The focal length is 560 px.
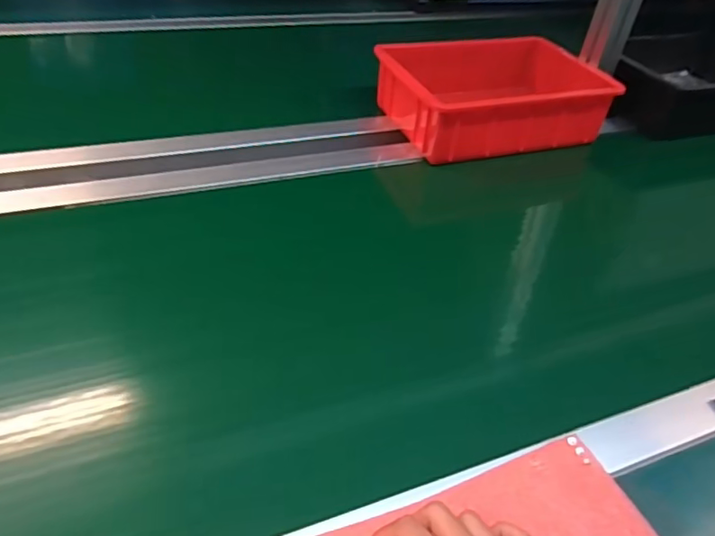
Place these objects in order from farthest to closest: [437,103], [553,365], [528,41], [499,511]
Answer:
1. [553,365]
2. [528,41]
3. [437,103]
4. [499,511]

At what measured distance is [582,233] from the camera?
4.455 ft

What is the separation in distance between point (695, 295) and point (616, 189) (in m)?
0.708

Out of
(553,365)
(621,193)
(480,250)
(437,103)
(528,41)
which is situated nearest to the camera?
(437,103)

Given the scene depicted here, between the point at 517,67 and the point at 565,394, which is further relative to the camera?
the point at 565,394

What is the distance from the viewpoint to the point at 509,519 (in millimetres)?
361

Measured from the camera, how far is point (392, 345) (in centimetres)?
93.0

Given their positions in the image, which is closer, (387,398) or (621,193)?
(387,398)

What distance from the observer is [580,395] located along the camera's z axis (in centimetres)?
148.6

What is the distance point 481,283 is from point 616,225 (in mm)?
502

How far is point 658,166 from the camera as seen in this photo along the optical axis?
118.0 centimetres

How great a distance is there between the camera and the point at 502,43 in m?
0.862

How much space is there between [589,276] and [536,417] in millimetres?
394

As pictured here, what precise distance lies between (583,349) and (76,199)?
4.230 feet

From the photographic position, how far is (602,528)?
1.172 ft

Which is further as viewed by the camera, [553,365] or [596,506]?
[553,365]

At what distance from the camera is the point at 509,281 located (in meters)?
1.057

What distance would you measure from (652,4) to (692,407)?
1.716 meters

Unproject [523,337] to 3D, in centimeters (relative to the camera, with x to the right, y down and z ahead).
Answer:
(44.1, 18.3, 146.6)

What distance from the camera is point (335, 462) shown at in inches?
33.37

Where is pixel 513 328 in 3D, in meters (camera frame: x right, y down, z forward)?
(0.315, 0.121, 1.115)

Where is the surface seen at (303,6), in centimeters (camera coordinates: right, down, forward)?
(-25.1, -121.7, 259.5)

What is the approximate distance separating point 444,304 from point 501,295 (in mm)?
138
